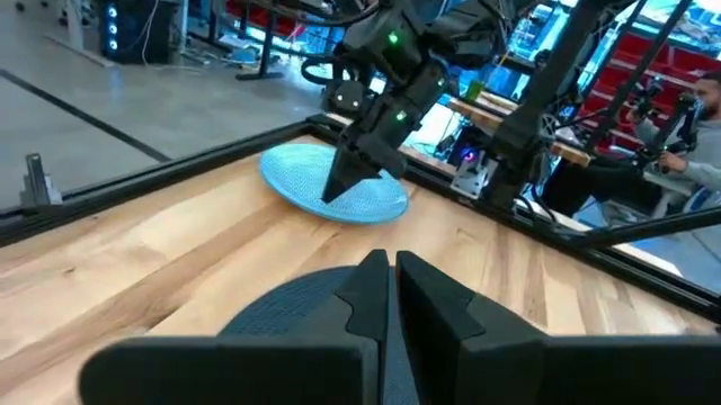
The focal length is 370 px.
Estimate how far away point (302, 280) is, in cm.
34.6
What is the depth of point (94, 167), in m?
1.75
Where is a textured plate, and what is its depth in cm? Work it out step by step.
Position in the image: (296, 162)
Edges: (263, 154), (400, 215)
Apparent size = sqrt((400 - 263)^2 + (215 - 154)^2) = 150 px
Real size: about 21.2 cm
Depth = focal length * real size / apparent size = 370 * 21.2 / 150 = 52.3 cm
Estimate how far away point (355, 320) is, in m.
0.06
